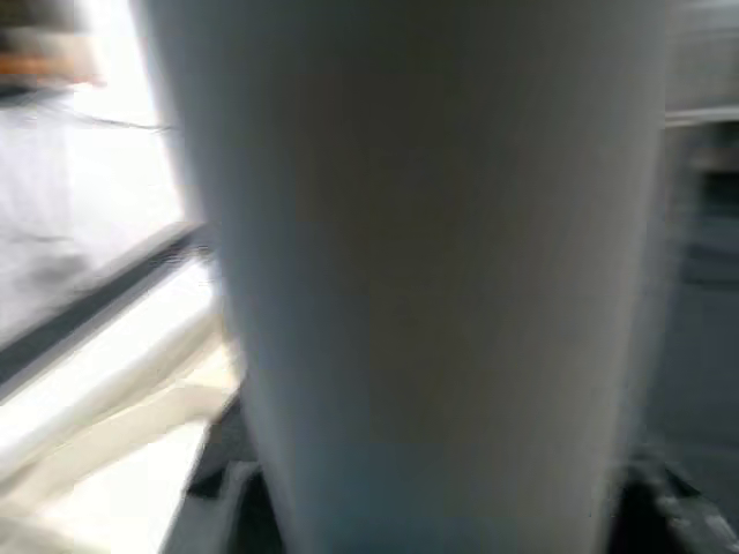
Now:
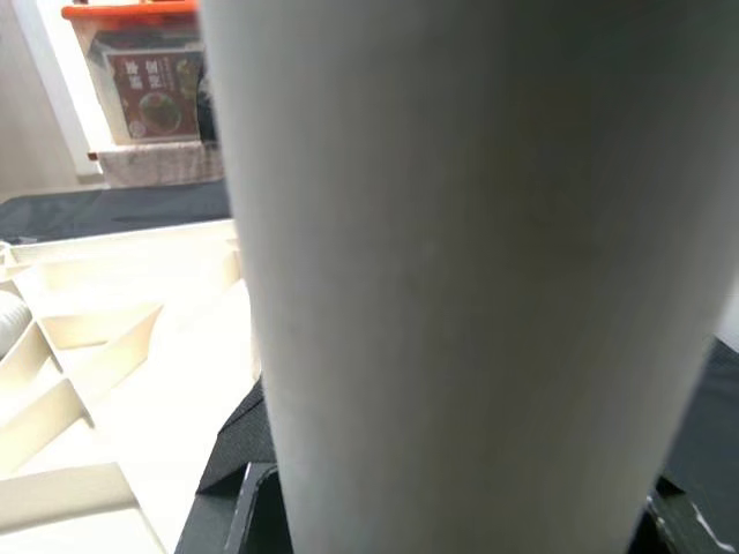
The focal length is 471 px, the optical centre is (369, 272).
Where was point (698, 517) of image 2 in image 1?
on the gripper
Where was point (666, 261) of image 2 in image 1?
out of view
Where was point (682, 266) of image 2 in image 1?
out of view
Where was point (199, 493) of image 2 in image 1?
on the gripper
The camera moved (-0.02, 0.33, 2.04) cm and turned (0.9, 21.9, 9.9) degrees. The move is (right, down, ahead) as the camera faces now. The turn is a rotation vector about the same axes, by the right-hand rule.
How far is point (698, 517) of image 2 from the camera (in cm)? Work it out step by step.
Same point in image 1: it moves with the camera, so can't triangulate
Depth ≈ 6.2 cm
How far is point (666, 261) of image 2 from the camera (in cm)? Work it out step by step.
Same point in image 1: out of view, so can't triangulate
Depth ≈ 4.4 cm
